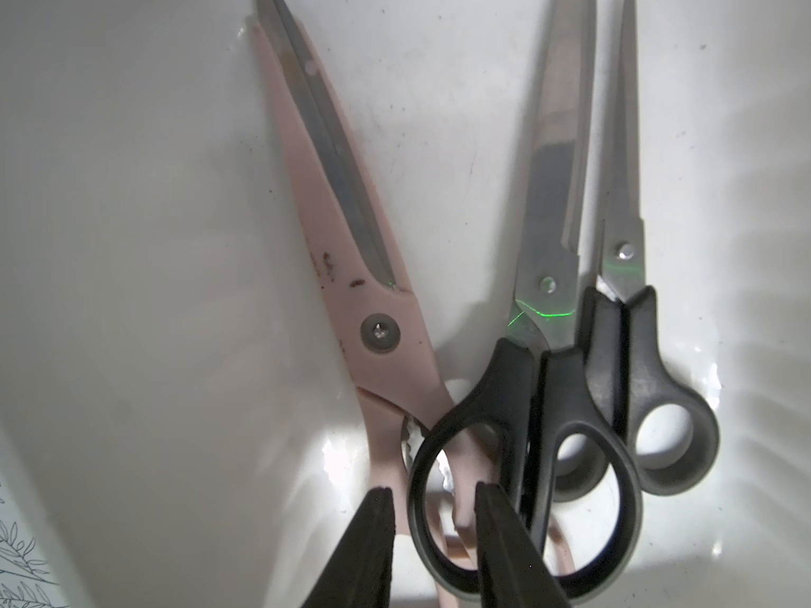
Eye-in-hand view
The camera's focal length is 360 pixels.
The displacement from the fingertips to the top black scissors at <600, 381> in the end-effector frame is 0.05 m to the right, 0.02 m up and 0.02 m forward.
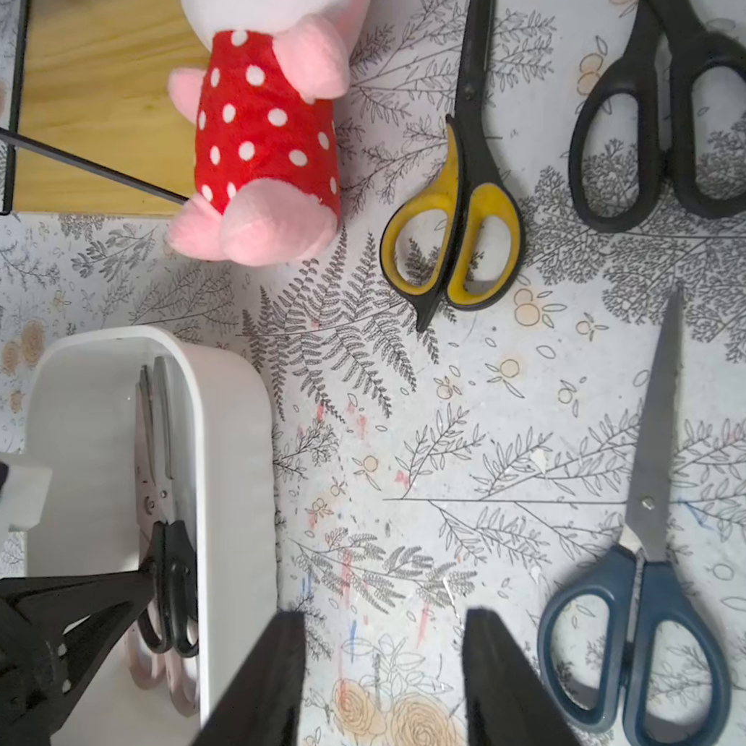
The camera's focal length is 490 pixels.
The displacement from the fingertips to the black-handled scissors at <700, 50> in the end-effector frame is 0.12 m to the right, 0.10 m up and 0.15 m forward.
